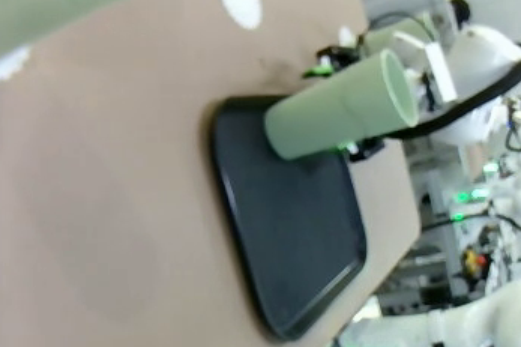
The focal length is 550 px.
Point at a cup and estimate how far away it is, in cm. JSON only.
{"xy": [367, 102], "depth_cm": 55.3}
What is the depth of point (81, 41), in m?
0.369
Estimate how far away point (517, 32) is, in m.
4.056
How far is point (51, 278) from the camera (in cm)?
31.9
